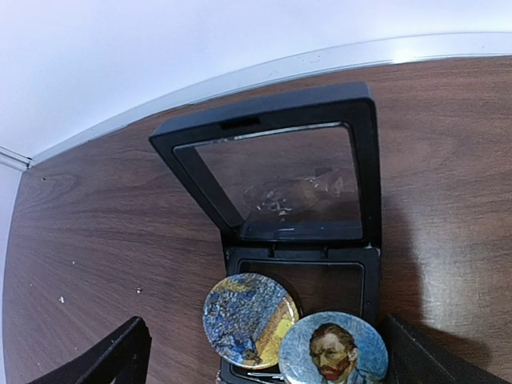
Measured sideways from the fingers, the position of the portrait badge at [334, 352] is 2.4 cm to the right.
Lining up the fingers on the small black box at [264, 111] means moving them 0.1 cm to the left and 7.8 cm up.
For the fingertips to be even with the blue-and-yellow badge at [250, 318], the arm must advance 1.2 cm.
The horizontal offset in the image from the tool tip to the blue-and-yellow badge at [250, 318] is 0.6 cm to the left.
